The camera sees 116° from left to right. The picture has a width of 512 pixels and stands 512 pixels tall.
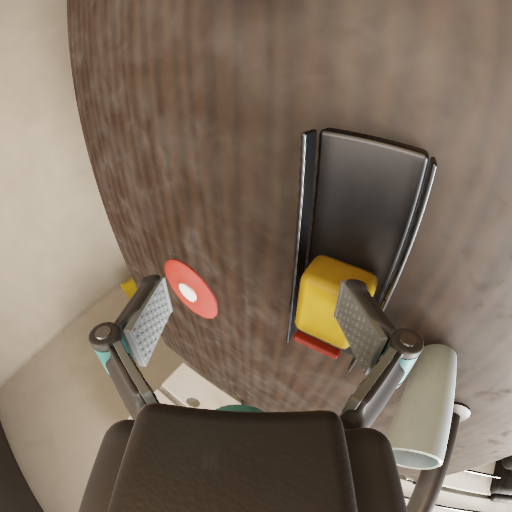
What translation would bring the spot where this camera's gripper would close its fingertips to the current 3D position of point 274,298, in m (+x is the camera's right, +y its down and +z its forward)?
(0.019, 0.021, 0.112)

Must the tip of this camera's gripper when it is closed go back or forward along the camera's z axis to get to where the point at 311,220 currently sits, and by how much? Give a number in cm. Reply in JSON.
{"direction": "forward", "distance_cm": 3.8}

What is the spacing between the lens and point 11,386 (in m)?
1.580

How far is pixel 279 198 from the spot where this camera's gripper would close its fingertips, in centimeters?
7.8

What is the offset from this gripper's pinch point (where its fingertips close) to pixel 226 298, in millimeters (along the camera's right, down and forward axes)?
(-36, 31, 168)

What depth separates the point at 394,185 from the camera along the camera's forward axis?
4.45 inches

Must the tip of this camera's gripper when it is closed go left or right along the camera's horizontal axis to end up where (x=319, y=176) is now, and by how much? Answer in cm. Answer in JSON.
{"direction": "right", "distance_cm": 3.7}

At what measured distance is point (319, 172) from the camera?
0.443 feet

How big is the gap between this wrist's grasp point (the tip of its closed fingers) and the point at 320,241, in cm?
5.8

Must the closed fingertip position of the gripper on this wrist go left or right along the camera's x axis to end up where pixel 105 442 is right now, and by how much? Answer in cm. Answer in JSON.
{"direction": "left", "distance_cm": 3.4}

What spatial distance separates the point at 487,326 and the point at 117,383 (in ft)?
0.733

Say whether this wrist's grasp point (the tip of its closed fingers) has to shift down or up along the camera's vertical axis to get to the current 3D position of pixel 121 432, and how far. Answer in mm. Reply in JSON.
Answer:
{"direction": "down", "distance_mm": 20}

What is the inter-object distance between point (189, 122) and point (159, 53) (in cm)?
7.4

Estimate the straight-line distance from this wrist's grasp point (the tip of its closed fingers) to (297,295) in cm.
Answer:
6.4

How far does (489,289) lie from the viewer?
11.3 cm

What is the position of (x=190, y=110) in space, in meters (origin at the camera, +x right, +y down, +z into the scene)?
(-0.053, -0.117, 0.176)

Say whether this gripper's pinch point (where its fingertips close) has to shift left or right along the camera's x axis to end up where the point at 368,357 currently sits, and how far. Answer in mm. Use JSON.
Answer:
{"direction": "right", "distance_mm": 48}

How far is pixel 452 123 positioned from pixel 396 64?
4.0cm

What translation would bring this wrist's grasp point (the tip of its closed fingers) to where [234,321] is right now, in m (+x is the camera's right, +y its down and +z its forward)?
(-0.028, 0.065, 0.191)

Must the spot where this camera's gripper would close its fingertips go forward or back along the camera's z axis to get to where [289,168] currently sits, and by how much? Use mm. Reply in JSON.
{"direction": "forward", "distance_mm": 25}
